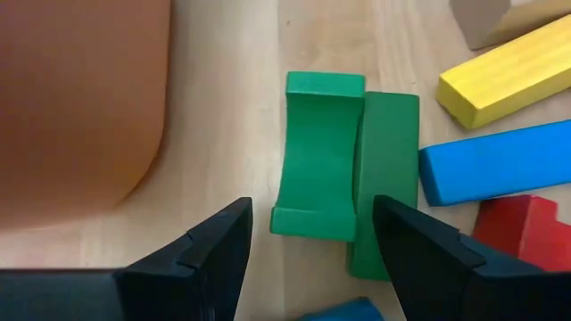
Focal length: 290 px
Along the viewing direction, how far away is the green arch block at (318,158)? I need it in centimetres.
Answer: 11.5 centimetres
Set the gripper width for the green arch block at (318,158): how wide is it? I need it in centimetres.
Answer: 2.7 centimetres
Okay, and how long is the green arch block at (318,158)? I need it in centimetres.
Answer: 6.0 centimetres
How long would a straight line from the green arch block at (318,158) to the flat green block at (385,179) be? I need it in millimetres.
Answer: 27 millimetres
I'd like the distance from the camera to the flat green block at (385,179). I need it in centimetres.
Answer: 11.2 centimetres
